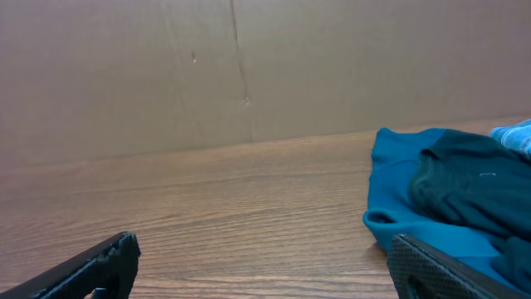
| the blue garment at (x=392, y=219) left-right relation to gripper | right |
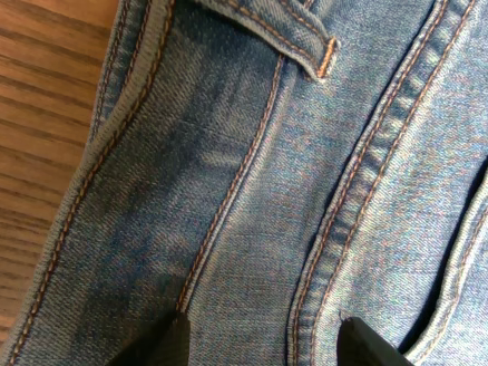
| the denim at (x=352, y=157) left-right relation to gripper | right |
